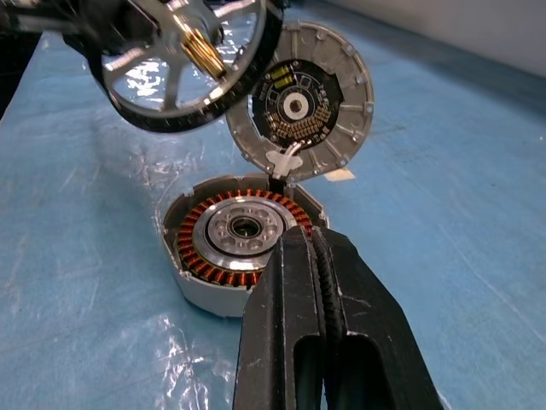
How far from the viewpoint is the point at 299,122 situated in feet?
0.691

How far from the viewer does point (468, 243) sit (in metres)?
0.235

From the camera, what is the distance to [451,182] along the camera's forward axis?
29.0 cm

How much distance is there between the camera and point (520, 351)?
178mm

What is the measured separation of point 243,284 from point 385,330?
111 millimetres

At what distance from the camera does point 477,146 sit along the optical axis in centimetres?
34.3

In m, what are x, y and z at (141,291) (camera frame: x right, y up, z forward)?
(-0.073, -0.050, 0.195)

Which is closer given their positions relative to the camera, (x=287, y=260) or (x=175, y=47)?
(x=287, y=260)

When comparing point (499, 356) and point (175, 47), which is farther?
point (499, 356)

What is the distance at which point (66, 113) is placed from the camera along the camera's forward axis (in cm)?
36.5

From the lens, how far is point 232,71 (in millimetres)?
145

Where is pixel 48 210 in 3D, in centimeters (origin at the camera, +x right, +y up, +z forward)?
(-15.9, -0.4, 24.4)

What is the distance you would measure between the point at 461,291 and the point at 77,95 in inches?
17.31

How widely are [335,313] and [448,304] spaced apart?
0.547 feet

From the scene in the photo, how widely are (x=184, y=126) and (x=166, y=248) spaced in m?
0.065

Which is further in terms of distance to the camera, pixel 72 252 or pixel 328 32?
pixel 72 252

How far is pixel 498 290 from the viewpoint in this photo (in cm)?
20.6
